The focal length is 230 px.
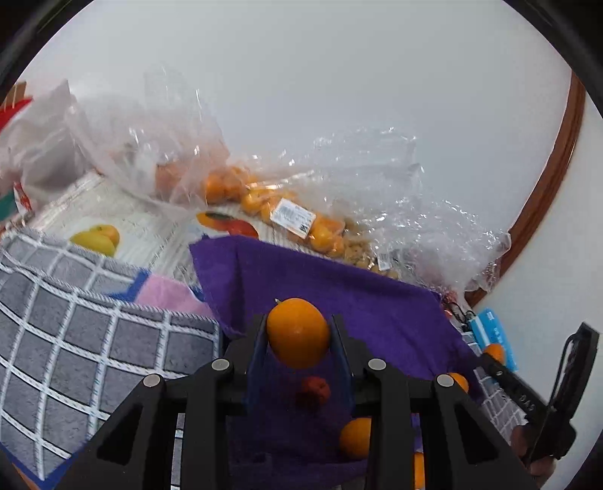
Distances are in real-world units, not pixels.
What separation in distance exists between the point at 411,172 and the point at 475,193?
0.212 meters

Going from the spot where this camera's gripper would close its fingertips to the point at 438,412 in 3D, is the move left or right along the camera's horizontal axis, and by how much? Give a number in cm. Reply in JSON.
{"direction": "right", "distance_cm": 4.5}

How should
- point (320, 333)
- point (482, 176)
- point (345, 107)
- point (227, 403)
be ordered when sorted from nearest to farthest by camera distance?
point (227, 403) < point (320, 333) < point (345, 107) < point (482, 176)

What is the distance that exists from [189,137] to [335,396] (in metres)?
0.251

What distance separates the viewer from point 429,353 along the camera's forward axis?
0.861 feet

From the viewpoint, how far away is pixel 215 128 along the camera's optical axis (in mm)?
217

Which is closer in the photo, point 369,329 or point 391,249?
point 369,329

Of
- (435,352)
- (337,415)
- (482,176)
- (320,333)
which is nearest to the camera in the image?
(320,333)

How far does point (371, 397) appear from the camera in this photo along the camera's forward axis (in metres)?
0.066

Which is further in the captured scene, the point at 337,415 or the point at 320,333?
the point at 337,415

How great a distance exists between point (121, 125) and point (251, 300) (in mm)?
201

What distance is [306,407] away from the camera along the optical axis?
0.489 feet

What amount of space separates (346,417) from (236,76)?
44.6cm

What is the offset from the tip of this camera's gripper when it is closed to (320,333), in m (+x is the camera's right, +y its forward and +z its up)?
(0.011, -0.026, 0.001)

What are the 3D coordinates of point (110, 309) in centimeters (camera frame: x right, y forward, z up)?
(-14.2, 13.0, -3.6)

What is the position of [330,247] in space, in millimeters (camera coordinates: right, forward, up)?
(47, 328, 20)

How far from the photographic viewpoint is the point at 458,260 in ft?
1.059

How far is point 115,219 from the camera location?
0.189 m

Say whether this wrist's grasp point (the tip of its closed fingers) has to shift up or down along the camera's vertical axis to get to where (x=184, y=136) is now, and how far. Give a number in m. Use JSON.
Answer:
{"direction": "up", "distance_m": 0.142}

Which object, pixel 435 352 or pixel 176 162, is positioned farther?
pixel 435 352

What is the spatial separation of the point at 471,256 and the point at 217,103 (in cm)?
47.3

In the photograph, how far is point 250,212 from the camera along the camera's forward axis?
0.320 metres

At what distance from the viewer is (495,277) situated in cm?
41.9

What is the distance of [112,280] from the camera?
0.147 m

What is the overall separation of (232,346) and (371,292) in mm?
240

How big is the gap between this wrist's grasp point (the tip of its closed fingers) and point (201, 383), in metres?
0.073

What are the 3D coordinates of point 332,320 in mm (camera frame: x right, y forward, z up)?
(17, 111, -29)
